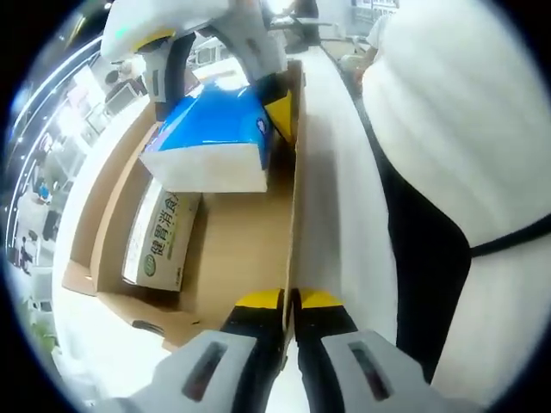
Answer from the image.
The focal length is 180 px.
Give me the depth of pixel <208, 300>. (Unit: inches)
approx. 5.9 inches

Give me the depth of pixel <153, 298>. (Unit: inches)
approx. 5.8 inches

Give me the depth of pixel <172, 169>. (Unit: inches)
approx. 4.5 inches

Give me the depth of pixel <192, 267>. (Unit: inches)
approx. 6.6 inches

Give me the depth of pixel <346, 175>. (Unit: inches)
approx. 7.6 inches

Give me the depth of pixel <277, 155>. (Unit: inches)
approx. 8.4 inches

